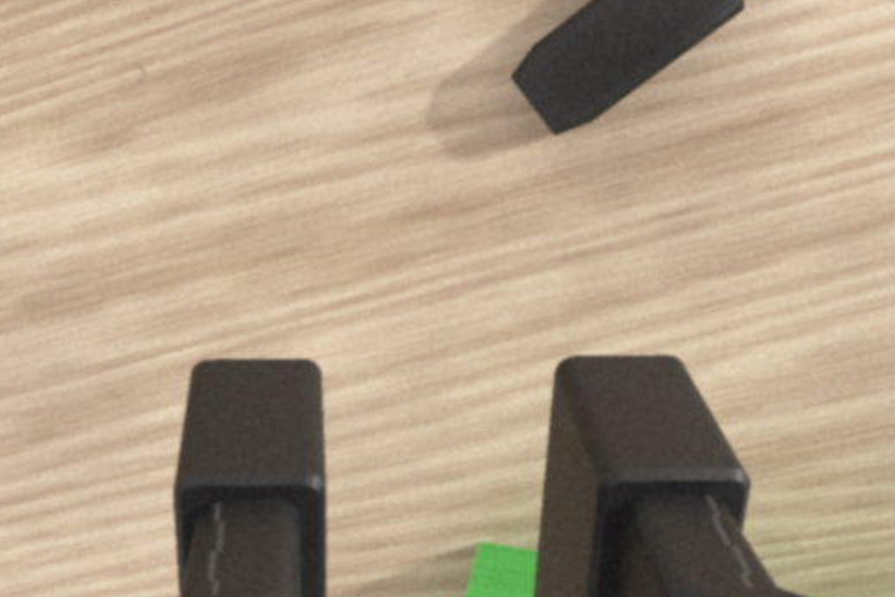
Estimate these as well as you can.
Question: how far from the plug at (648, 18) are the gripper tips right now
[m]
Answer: Estimated at 0.125 m.

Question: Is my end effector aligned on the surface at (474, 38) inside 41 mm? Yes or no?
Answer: yes

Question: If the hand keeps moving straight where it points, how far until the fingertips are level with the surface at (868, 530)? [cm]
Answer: Roughly 9.5 cm ahead of the tips.

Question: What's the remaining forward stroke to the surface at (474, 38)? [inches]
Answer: 5.1 in more.

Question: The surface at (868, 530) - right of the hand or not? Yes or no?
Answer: yes

